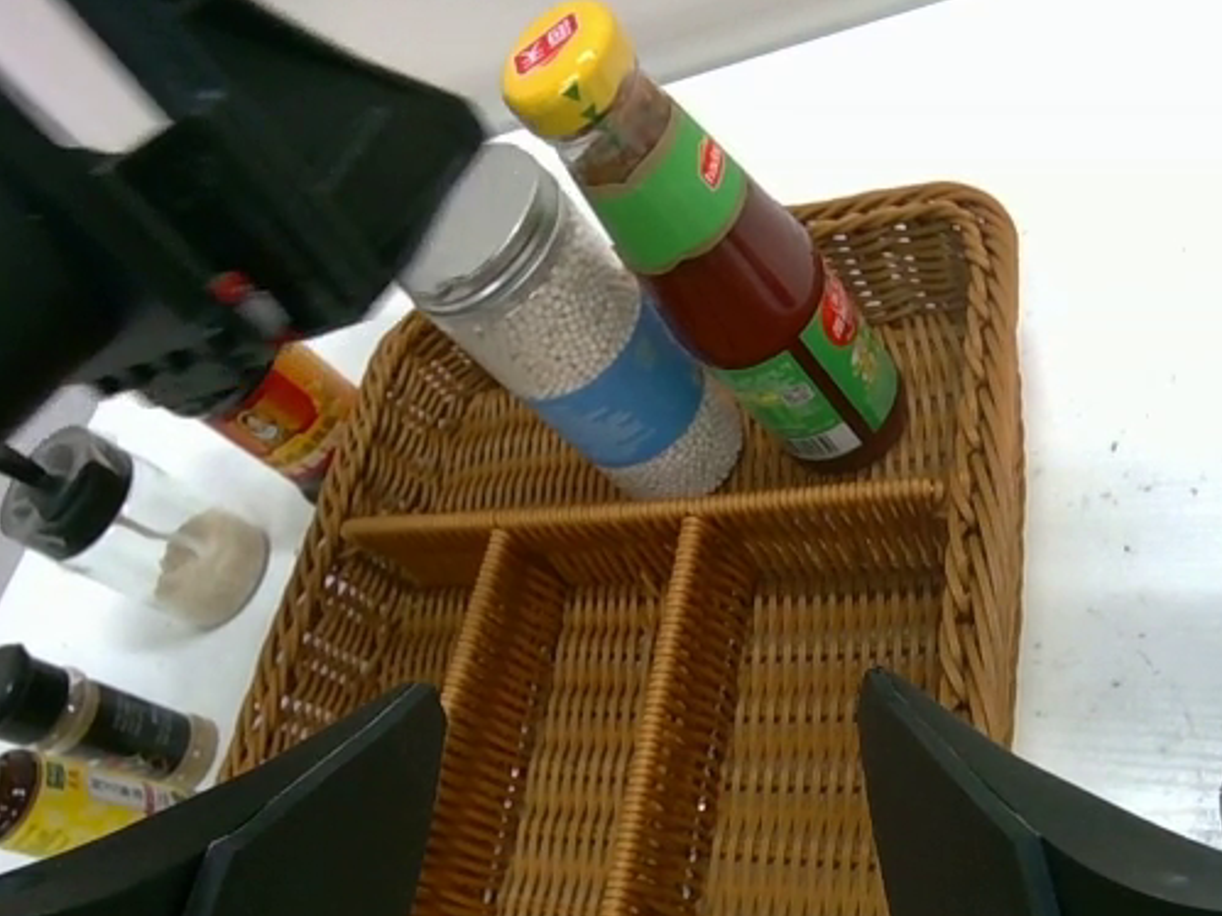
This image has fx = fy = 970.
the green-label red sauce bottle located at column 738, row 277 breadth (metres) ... 0.041
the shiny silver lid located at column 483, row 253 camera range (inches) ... 11.0
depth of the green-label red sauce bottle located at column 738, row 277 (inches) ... 10.9
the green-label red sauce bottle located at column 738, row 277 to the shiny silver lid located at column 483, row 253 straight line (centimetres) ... 7.4
